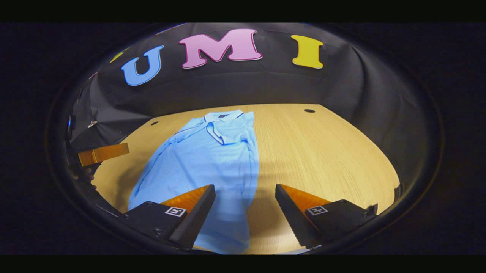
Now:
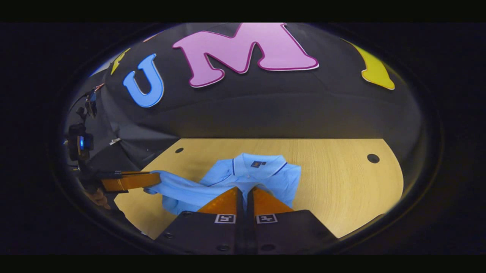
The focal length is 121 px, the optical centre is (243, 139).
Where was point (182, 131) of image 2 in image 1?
[157, 108]
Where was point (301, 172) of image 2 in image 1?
[254, 115]
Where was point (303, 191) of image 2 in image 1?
[257, 125]
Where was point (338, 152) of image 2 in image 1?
[280, 110]
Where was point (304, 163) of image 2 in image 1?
[255, 115]
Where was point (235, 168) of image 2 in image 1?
[207, 119]
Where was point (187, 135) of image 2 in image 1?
[160, 112]
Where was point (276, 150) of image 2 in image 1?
[235, 111]
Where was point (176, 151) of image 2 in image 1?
[151, 124]
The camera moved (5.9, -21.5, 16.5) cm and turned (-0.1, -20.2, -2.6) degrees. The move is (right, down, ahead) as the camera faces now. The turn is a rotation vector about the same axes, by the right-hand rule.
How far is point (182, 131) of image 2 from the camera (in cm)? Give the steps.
Match in image 1: (157, 108)
Lens distortion: too large to triangulate
Estimated depth ~ 65.5 cm
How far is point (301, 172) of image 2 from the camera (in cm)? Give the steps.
Match in image 1: (254, 115)
Lens distortion: too large to triangulate
Estimated depth ~ 32.4 cm
